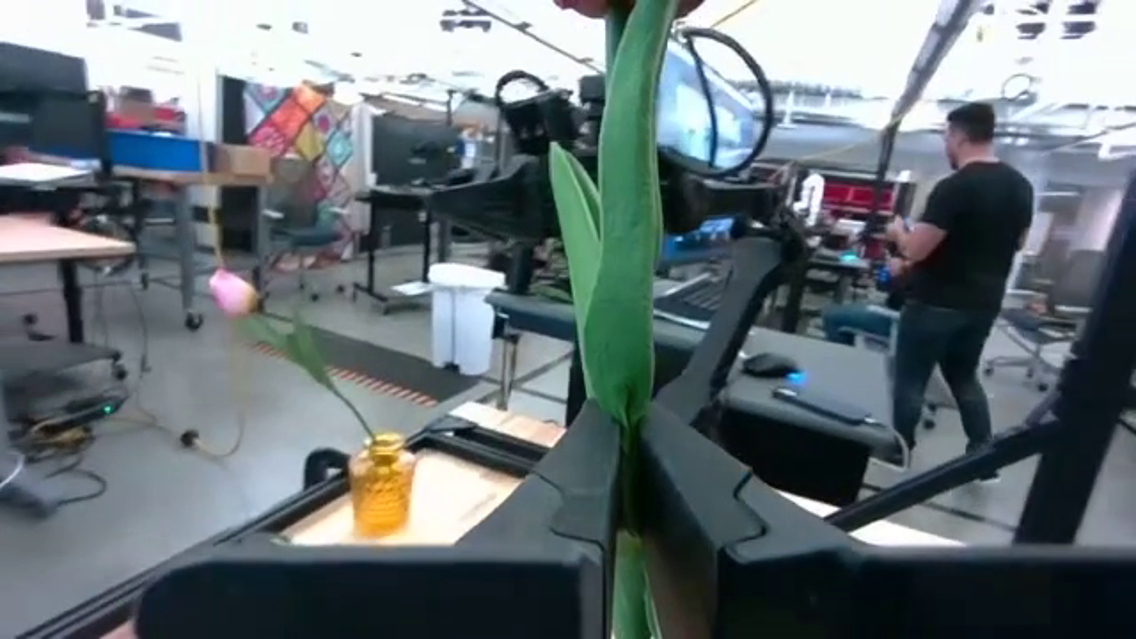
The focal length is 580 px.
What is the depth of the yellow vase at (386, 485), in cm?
62.8
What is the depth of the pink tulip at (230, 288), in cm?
59.2
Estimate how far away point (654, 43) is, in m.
0.10
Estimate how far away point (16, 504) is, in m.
1.95
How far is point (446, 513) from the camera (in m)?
0.69
